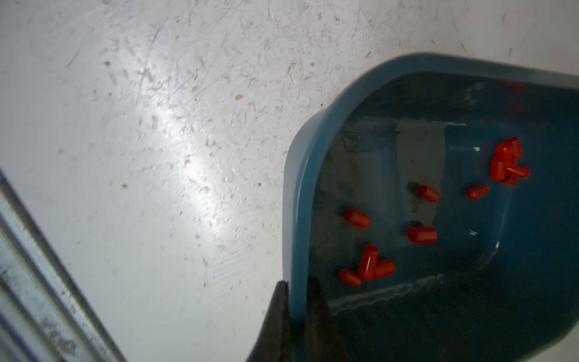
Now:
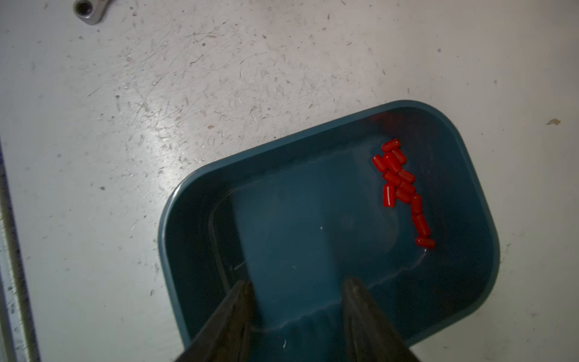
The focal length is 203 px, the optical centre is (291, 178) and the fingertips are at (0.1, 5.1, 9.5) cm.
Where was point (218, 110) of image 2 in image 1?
[245, 72]
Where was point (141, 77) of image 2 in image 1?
[131, 30]
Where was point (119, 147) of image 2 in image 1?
[129, 134]
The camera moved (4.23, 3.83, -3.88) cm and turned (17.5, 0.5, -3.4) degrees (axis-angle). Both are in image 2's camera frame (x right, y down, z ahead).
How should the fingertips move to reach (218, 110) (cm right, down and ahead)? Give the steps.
In image 1: (245, 72)
Lens distortion: small
Without the rotation = (245, 72) rotated by (-17.5, -0.5, 3.4) degrees = (252, 140)
Disparity in x = 252 - 218 = 34 px
Pixels from centre = 252 - 291 = -39 px
Depth = (focal length × move right - pixels from centre × move ahead) / disparity = (203 × 4.23 - (-39) × (-3.88)) / 34 = (858.69 - 151.32) / 34 = 707.37 / 34 = 20.8 cm
Right of the camera ≈ -7.5 cm
Down from the camera ≈ -6.5 cm
From the fingertips = (right, down, depth) - fingertips = (-7.5, -6.5, 20.8) - (0.1, 5.1, 9.5) = (-7.6, -11.6, 11.3) cm
Between the fingers? no
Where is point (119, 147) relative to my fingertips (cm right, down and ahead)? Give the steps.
In image 1: (129, 134)
Lens distortion: small
Without the rotation = (129, 134) rotated by (-17.5, -0.5, 3.4) degrees = (131, 187)
Disparity in y = 187 - 147 = 40 px
Pixels from centre = 187 - 178 = 9 px
Depth = (focal length × move down - pixels from centre × move ahead) / disparity = (203 × 3.83 - 9 × (-3.88)) / 40 = (777.49 - (-34.92)) / 40 = 812.41 / 40 = 20.3 cm
Right of the camera ≈ -17.3 cm
Down from the camera ≈ -2.9 cm
From the fingertips = (right, down, depth) - fingertips = (-17.3, -2.9, 20.3) - (0.1, 5.1, 9.5) = (-17.4, -8.0, 10.8) cm
Between the fingers? no
